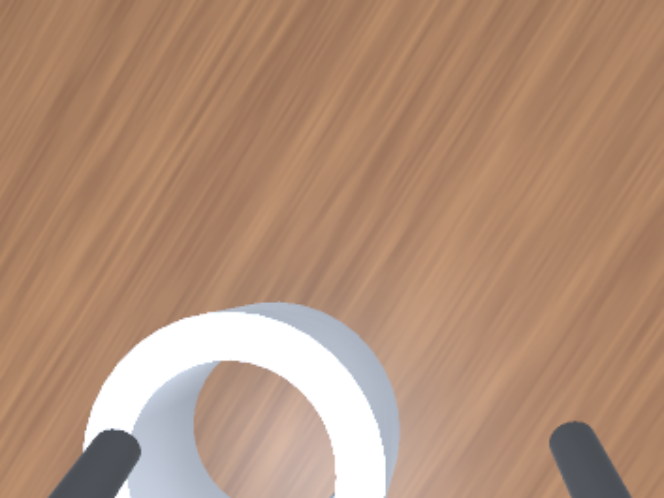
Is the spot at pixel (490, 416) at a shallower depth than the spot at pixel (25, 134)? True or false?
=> true
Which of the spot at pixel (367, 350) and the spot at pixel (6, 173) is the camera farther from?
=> the spot at pixel (6, 173)
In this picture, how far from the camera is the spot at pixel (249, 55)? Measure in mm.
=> 238 millimeters
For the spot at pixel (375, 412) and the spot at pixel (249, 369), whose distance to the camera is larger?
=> the spot at pixel (249, 369)
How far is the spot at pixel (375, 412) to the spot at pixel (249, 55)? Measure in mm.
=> 164 millimeters
